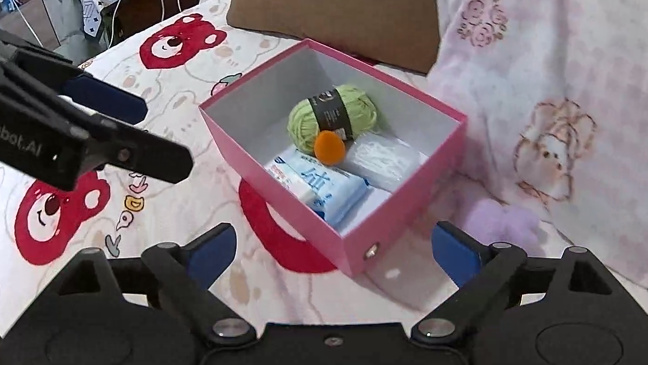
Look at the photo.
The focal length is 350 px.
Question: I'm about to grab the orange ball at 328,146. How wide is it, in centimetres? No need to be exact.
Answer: 4 centimetres

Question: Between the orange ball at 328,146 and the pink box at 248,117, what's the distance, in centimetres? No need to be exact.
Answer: 15 centimetres

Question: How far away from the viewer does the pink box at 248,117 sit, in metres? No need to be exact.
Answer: 0.52 metres

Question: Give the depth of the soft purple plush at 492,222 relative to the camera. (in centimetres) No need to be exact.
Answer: 36 centimetres

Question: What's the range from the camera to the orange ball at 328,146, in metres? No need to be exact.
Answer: 0.45 metres

